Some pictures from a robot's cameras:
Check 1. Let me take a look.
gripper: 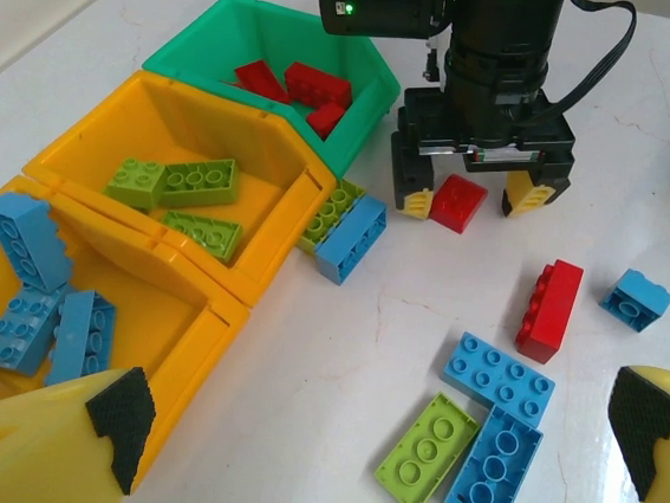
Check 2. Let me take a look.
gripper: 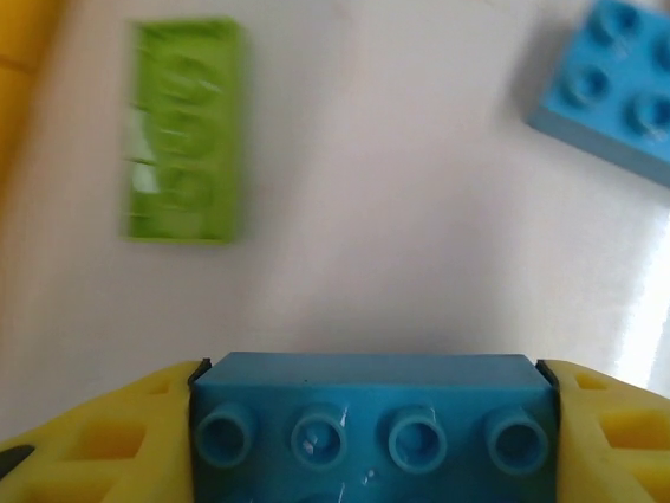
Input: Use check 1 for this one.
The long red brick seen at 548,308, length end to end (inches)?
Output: Best guess, 2.7in.
